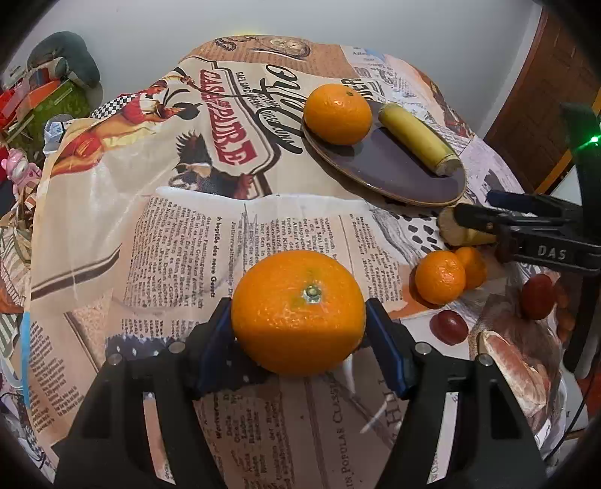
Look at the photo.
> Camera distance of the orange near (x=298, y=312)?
About 8.3cm
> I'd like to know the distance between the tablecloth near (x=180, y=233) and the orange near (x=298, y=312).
About 9.9cm
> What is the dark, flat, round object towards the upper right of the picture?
It is a dark plate.
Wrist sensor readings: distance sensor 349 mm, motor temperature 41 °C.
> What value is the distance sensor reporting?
The distance sensor is reporting 349 mm.
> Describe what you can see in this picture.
A gripper has its two fingers on either side of an orange above a newspaper-print cloth, with more fruit and a dark plate behind it and part of another robotic device on the right.
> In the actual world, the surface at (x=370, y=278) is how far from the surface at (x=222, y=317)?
About 9.5cm
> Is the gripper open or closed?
Partly open, around an orange.
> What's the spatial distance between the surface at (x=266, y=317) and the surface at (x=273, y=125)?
About 20.4cm
